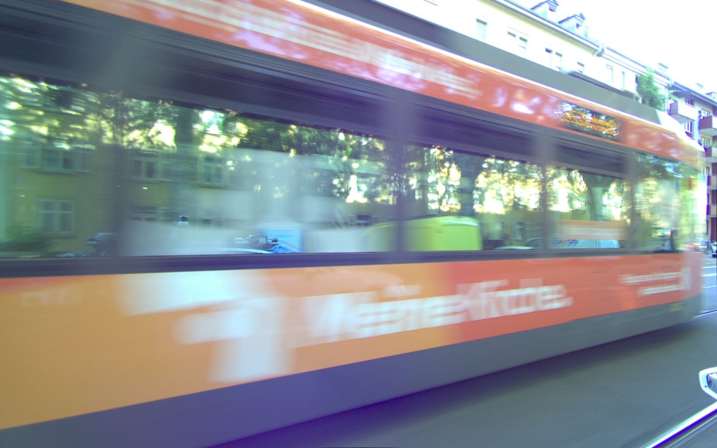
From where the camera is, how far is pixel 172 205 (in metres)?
2.02

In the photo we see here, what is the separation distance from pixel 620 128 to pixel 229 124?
4625mm

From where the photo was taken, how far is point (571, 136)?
3935 mm

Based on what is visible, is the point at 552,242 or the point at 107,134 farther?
the point at 552,242

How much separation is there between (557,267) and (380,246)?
222cm

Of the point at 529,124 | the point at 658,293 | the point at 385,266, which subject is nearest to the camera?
the point at 385,266

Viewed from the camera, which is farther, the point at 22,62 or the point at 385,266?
the point at 385,266

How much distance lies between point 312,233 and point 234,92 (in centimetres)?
96

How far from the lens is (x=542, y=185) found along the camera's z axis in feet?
12.2

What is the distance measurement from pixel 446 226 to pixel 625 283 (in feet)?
9.20

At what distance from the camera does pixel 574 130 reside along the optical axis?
400 cm

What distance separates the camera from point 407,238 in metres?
2.82

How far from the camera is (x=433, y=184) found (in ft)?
9.47

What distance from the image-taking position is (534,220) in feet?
14.7

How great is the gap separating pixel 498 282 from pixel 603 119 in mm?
2576

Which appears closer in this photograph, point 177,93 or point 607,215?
point 177,93

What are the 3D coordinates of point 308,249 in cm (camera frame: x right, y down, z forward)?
(-34, 14, 241)

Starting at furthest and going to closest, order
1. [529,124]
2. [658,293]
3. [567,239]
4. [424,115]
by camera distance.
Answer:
1. [658,293]
2. [567,239]
3. [529,124]
4. [424,115]

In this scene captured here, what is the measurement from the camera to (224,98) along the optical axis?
7.10 feet

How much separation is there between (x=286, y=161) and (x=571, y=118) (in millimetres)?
3359

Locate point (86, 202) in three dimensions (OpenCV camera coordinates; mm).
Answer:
(-1347, -116, 1802)

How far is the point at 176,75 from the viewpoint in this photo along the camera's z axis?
2021mm

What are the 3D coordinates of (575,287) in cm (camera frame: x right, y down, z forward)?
(231, 63, 397)
